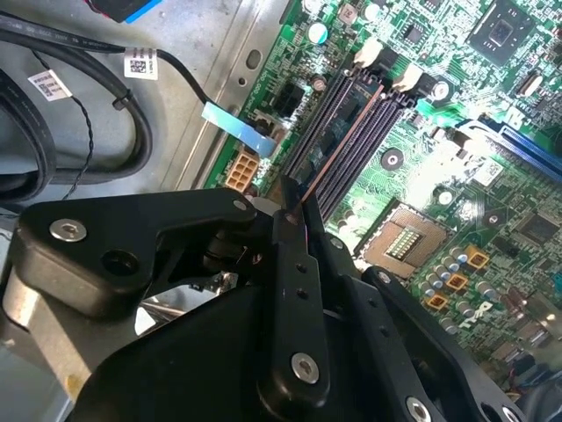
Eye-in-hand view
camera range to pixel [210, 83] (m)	0.173
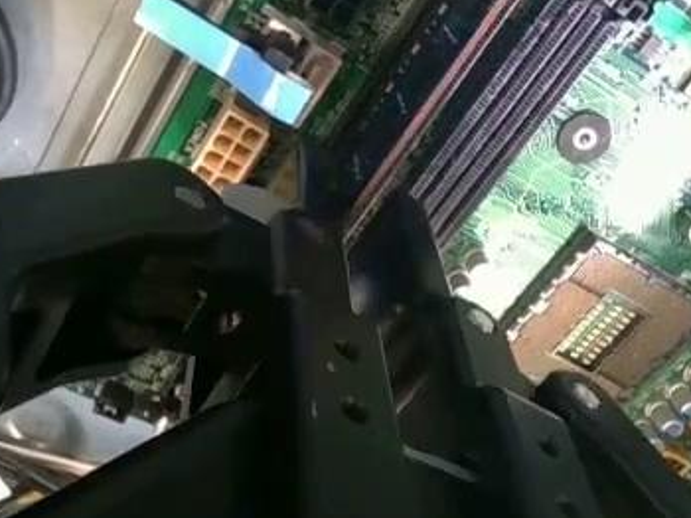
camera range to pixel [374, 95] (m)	0.155
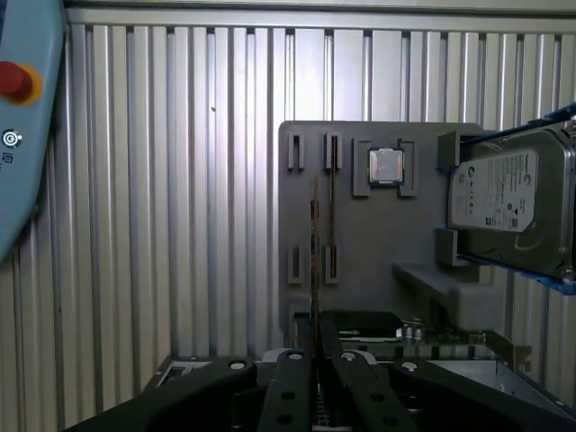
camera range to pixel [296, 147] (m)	0.341
